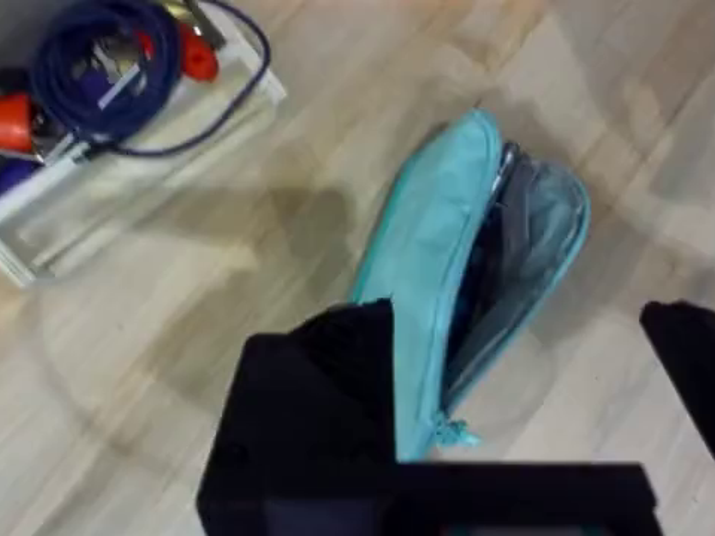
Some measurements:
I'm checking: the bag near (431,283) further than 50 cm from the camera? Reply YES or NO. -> NO
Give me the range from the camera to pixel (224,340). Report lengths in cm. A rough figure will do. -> That's 36 cm.
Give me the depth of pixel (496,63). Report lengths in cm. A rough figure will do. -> Maybe 40 cm.
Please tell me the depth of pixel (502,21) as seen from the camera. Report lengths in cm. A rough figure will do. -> Maybe 40 cm.
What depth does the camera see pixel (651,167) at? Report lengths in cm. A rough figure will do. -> Roughly 42 cm.
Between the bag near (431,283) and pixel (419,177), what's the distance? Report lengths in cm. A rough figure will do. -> The distance is about 7 cm.
